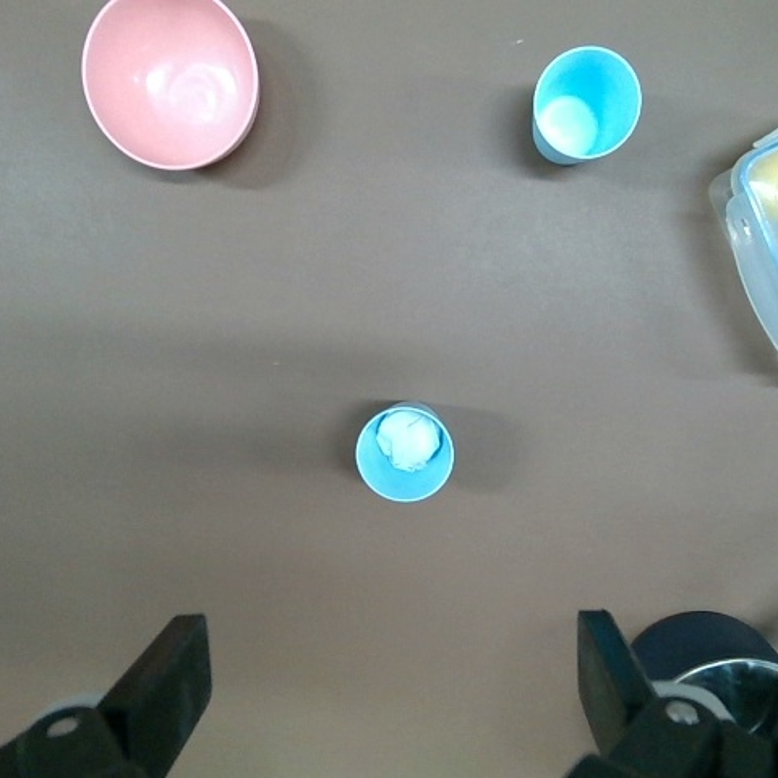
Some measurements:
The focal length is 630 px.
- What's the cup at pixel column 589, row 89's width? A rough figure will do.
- 84 mm.
